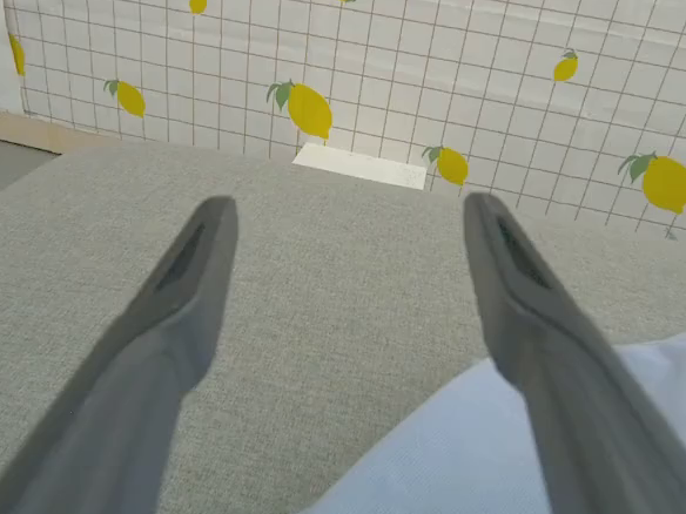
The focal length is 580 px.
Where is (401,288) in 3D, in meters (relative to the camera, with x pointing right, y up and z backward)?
(0.034, -0.017, -0.341)

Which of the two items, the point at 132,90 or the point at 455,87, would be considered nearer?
the point at 455,87

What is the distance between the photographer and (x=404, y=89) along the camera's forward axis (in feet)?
2.97

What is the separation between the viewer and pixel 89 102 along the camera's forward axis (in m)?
1.04

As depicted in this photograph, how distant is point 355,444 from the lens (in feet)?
0.84

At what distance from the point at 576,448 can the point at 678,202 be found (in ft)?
3.31

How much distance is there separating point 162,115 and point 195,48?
155mm

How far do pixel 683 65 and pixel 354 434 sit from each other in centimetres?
81.7

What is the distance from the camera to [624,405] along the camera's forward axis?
0.07m

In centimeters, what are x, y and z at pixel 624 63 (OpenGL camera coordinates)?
(41.8, 28.6, -81.9)

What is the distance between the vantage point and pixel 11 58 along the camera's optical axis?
101.9 cm

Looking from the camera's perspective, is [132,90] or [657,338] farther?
[132,90]

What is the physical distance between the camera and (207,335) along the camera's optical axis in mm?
88

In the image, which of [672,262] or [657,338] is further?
[672,262]

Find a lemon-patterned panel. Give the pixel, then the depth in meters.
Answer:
(399, 7), 0.831 meters

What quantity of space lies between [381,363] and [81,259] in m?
0.19

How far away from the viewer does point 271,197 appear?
0.42 meters

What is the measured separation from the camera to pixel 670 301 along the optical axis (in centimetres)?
36.8
